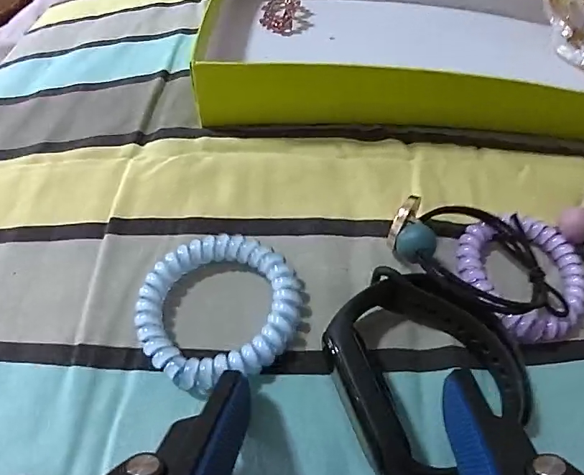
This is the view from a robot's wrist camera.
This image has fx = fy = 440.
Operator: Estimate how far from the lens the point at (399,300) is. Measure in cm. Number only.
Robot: 13.3
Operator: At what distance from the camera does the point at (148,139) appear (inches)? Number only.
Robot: 7.5
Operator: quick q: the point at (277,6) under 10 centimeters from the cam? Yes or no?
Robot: no
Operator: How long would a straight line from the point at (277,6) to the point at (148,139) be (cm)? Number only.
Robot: 13.7
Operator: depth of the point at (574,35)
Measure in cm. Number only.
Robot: 23.7
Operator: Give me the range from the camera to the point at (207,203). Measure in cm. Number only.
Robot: 16.8
